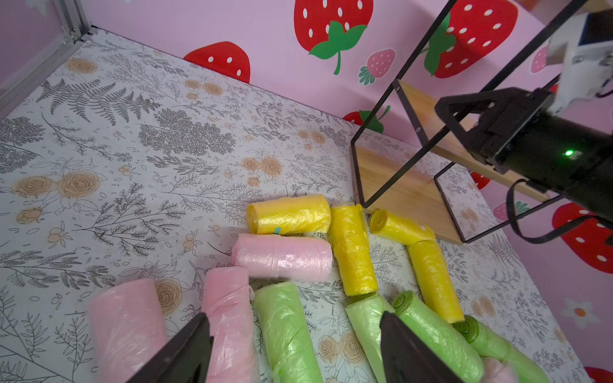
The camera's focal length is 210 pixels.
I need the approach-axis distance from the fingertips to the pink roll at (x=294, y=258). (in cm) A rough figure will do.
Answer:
Approximately 16 cm.
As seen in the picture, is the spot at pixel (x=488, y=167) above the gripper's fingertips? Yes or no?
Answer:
Yes.
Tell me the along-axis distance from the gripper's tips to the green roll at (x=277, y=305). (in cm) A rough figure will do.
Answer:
Approximately 11 cm.
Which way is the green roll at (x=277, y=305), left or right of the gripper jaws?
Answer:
Left.
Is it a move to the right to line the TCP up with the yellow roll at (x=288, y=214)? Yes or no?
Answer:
No.
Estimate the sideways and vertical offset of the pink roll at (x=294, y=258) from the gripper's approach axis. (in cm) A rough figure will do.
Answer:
1 cm left; 11 cm down.
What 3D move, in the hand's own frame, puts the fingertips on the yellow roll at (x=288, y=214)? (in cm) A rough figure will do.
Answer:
2 cm left; 8 cm down; 21 cm forward.
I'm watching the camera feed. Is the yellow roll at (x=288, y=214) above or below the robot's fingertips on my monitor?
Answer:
Above.
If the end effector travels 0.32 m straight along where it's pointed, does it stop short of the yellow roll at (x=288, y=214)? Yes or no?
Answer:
No.
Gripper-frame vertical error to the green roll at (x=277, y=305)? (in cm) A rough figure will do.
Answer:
13 cm down.
